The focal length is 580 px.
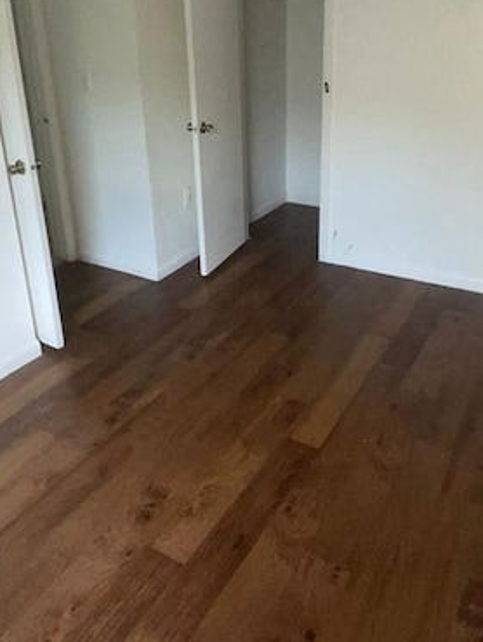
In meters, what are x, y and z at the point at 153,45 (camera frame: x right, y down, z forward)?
(-0.50, -1.56, 3.03)

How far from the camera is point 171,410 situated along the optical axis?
8.23 feet

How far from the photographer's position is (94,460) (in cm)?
227

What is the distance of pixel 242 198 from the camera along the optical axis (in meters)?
3.88

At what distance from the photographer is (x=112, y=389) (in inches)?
104

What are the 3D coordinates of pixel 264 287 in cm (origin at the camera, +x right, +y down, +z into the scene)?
(14, -24, 348)

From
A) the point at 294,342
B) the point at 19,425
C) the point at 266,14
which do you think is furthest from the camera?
the point at 266,14

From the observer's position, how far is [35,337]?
2870mm

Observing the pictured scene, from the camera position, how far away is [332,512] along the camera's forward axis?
2.03 metres

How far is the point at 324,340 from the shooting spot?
294 cm

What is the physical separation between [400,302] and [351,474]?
4.47 feet

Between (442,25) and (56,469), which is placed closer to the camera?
(56,469)

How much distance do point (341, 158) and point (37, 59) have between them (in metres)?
1.94

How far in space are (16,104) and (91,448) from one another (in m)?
1.45

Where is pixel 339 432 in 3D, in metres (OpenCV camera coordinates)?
(0.38, 0.41, 2.36)

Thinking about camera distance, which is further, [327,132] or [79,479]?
[327,132]

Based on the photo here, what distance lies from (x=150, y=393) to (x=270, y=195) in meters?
2.55

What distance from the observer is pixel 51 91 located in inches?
133

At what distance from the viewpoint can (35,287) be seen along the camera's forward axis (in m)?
2.76

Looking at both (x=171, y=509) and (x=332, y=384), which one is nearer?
(x=171, y=509)

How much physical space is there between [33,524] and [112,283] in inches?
71.6

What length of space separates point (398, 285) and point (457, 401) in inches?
43.0

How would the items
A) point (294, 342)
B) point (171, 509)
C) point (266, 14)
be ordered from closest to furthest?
1. point (171, 509)
2. point (294, 342)
3. point (266, 14)
